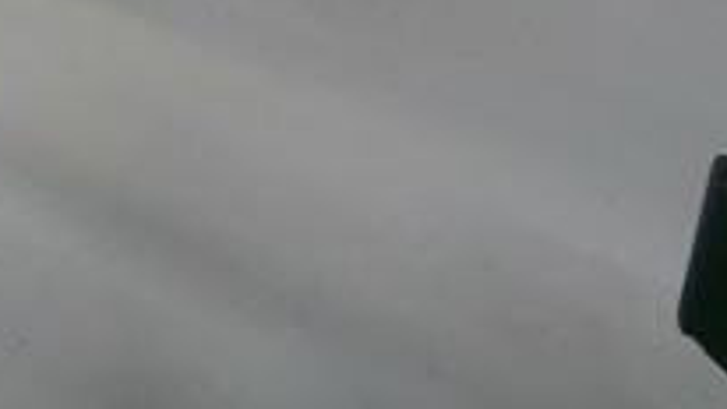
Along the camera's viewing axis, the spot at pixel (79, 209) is 0.135 metres out.
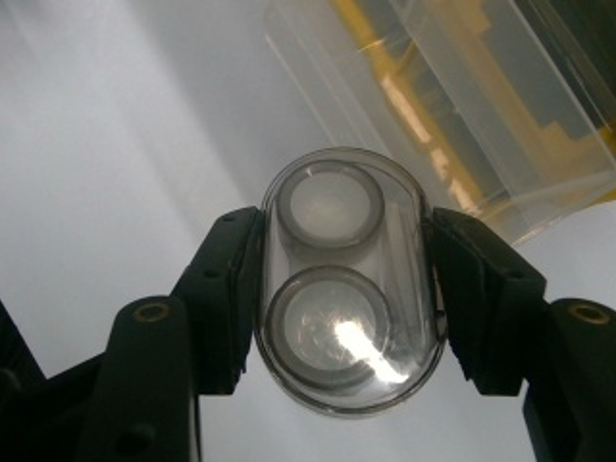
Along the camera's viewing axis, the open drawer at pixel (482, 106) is 0.236 metres out.
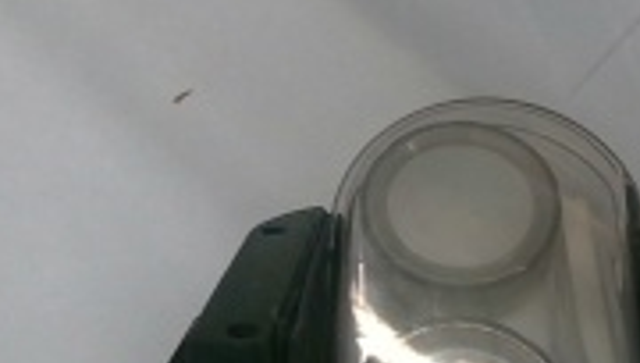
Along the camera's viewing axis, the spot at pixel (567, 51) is 0.149 metres out.
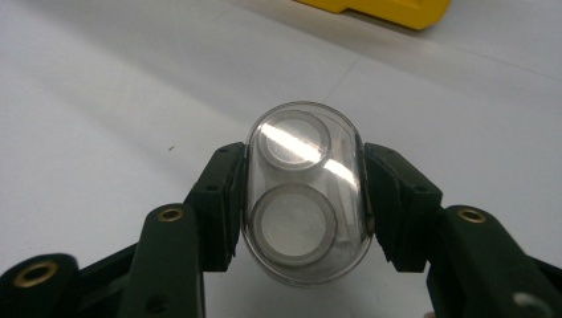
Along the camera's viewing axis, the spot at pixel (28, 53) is 0.208 metres out.
